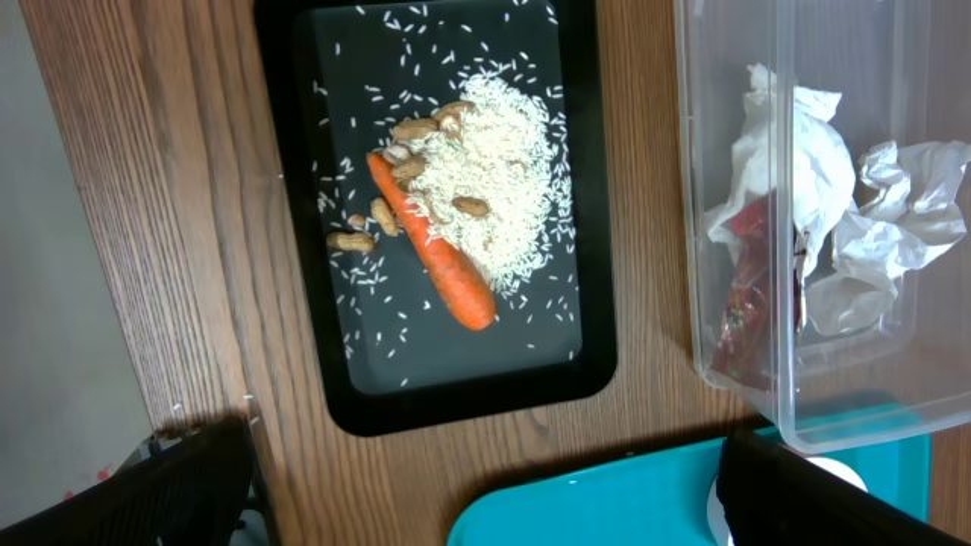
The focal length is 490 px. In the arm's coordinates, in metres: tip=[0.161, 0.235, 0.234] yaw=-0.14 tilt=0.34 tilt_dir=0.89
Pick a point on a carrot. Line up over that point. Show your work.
Carrot: pixel (463, 290)
Spot straight below the gripper: (421, 267)
Gap right in the picture: about 0.026 m
Gap up in the picture: about -0.012 m
Picture right, in the arm's axes = (cos(yaw), sin(yaw)) = (cos(-0.14), sin(-0.14)) = (0.990, -0.140)
Picture up, in the arm's axes = (-sin(yaw), cos(yaw)) = (0.140, 0.990)
Move = gap right * picture right + gap up * picture up = 0.026 * (0.990, -0.140) + (-0.012) * (0.140, 0.990) = (0.024, -0.016) m
Target = tip + move = (0.161, 0.235) + (0.024, -0.016) = (0.185, 0.219) m
Distance to move = sqrt(0.024^2 + (-0.016)^2) = 0.029 m
Already lined up (within 0.02 m)? 0.029 >= 0.02, so no
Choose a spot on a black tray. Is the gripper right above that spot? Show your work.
Black tray: pixel (460, 373)
Spot straight below the gripper: (421, 267)
Gap right in the picture: about 0.027 m
Gap up in the picture: about -0.076 m
Picture right, in the arm's axes = (cos(yaw), sin(yaw)) = (cos(-0.14), sin(-0.14)) = (0.990, -0.140)
Picture up, in the arm's axes = (-sin(yaw), cos(yaw)) = (0.140, 0.990)
Move = gap right * picture right + gap up * picture up = 0.027 * (0.990, -0.140) + (-0.076) * (0.140, 0.990) = (0.016, -0.079) m
Target = tip + move = (0.161, 0.235) + (0.016, -0.079) = (0.177, 0.156) m
Distance to move = sqrt(0.016^2 + (-0.079)^2) = 0.081 m
Lined up (within 0.02 m)? 0.081 >= 0.02, so no
